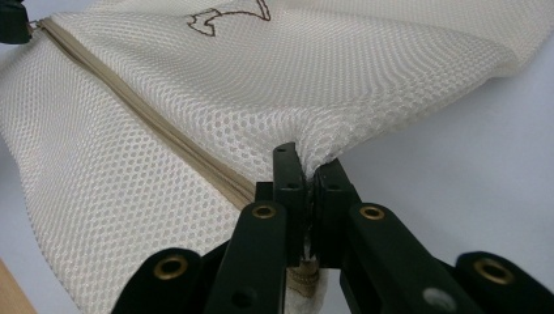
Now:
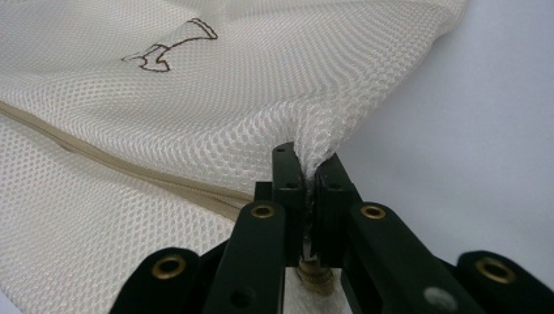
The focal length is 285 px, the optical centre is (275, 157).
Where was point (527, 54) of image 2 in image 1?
out of view
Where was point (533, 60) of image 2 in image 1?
out of view
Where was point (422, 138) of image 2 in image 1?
[462, 136]
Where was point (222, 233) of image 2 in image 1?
hidden
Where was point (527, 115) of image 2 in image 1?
out of view
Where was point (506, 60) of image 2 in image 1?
out of view
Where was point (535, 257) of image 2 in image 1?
out of view
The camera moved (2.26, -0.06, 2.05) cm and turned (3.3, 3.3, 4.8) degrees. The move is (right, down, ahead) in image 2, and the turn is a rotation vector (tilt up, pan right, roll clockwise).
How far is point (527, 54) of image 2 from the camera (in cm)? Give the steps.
Match in image 1: out of view, so can't triangulate
Depth: about 20.9 cm
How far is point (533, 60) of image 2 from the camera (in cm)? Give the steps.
Match in image 1: out of view, so can't triangulate
Depth: about 20.5 cm
